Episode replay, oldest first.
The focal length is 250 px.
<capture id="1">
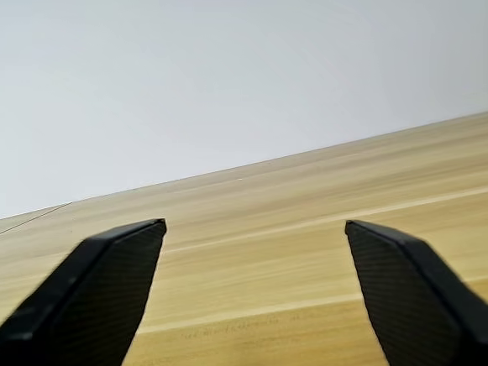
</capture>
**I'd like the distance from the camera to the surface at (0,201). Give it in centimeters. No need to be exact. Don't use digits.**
sixty-two centimetres

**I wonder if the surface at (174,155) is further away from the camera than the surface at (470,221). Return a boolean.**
true

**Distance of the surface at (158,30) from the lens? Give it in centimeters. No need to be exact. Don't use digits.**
fifty-one centimetres

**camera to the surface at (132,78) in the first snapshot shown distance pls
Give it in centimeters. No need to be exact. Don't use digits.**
fifty-four centimetres

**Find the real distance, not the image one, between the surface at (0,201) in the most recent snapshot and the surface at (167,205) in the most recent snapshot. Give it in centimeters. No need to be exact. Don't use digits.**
forty-seven centimetres

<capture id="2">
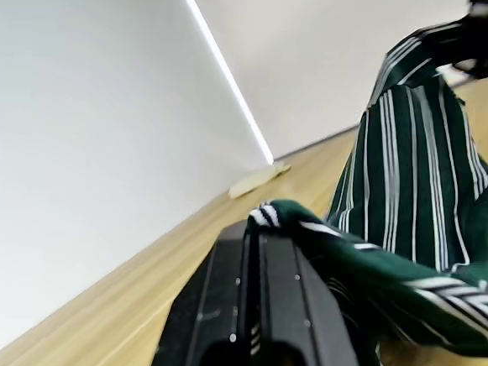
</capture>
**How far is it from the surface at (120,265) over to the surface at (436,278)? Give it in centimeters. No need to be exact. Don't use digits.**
seventy-four centimetres

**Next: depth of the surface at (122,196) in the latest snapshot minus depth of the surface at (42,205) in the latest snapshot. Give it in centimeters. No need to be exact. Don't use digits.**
twelve centimetres

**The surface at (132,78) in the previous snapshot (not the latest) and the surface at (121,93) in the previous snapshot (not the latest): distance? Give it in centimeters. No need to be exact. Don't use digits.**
four centimetres

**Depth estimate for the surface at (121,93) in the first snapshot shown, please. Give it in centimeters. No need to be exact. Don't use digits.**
fifty-four centimetres

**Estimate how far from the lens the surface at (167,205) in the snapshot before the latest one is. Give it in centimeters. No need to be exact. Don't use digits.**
forty-seven centimetres

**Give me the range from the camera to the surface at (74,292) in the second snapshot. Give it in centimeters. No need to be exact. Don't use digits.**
sixty centimetres

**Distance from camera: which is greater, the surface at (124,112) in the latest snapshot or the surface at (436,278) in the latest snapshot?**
the surface at (124,112) in the latest snapshot

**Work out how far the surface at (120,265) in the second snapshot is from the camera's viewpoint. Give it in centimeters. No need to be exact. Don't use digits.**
sixty-eight centimetres

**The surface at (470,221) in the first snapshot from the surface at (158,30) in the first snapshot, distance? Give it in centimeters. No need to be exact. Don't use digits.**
fifty-seven centimetres

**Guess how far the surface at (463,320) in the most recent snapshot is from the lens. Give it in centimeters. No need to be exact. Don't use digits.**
eight centimetres

